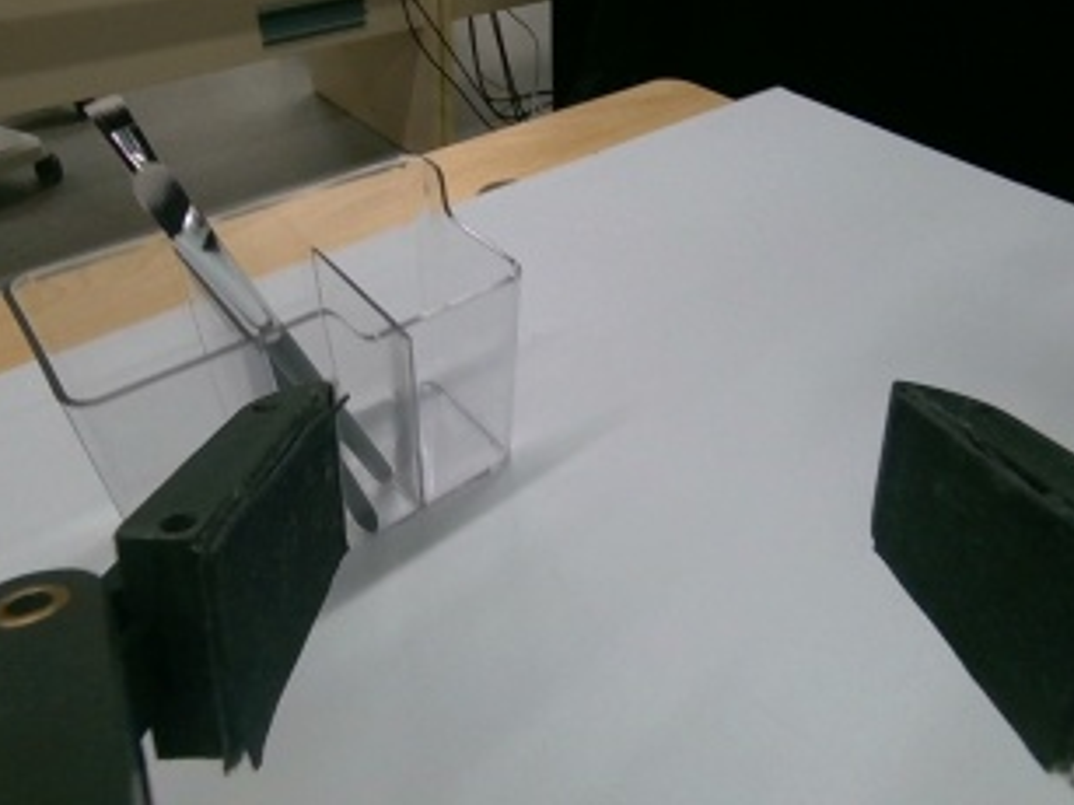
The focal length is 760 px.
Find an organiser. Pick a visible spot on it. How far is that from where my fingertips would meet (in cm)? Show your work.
Where the fingertips would meet: pixel (593, 435), depth ≈ 11.4 cm
Organiser: pixel (155, 400), depth ≈ 17.3 cm
Forward = object depth - fingertip depth = 17.3 - 11.4 = 5.9 cm
Right of the fingertips ≈ -9.5 cm
Down from the fingertips ≈ -0.4 cm
Distance = √(forward² + right² + down²) = √(5.9² + (-9.5)² + (-0.4)²) = 11.2 cm
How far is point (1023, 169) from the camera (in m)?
1.104
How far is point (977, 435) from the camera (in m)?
0.081
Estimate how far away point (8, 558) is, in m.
0.250
